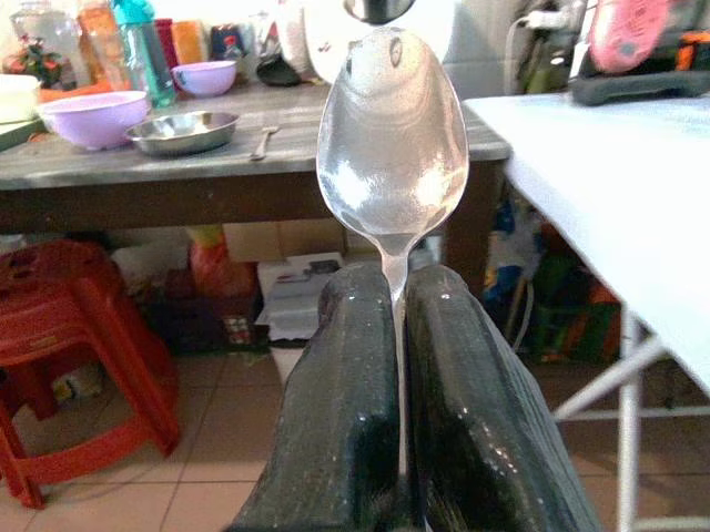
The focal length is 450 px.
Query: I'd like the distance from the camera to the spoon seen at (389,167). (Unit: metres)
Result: About 0.121 metres.
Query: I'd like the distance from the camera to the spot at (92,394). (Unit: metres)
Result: About 1.180 metres.
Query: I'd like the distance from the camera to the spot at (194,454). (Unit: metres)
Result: About 1.015 metres.
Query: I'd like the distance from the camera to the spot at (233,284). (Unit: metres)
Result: About 1.249 metres.
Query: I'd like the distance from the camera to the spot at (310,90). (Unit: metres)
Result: About 0.961 metres.
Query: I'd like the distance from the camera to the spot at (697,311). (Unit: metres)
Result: About 0.251 metres.
